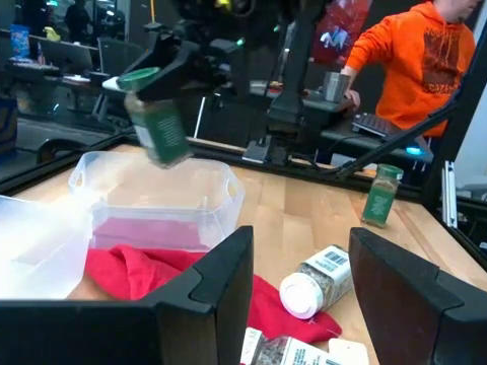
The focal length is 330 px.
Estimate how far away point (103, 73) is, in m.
2.797
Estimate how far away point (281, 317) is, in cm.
32.6
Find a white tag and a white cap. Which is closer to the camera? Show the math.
White tag: at (330, 262), depth ≈ 36.9 cm
White cap: at (300, 292), depth ≈ 33.2 cm
Compare the depths: 33.2 < 36.9
Answer: white cap
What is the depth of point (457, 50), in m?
1.391
